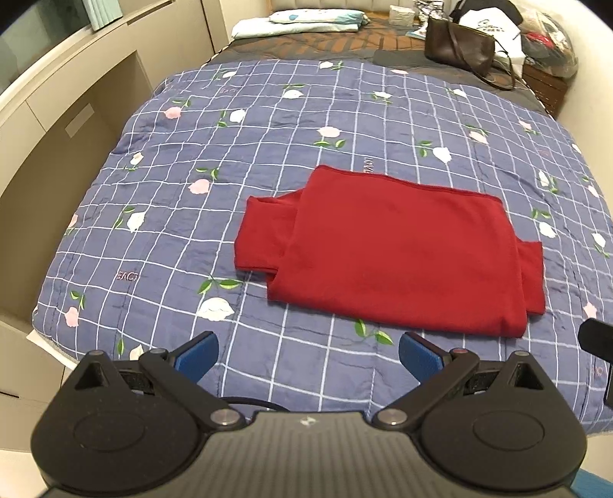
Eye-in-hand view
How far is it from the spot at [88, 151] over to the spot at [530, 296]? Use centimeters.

212.7 centimeters.

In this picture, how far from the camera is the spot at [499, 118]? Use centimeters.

60.8 centimeters.

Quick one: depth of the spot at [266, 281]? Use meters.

0.432 meters.

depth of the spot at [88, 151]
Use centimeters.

128.7 centimeters.

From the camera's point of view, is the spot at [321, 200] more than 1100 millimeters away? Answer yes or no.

No.

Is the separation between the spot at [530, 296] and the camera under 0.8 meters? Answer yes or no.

Yes.

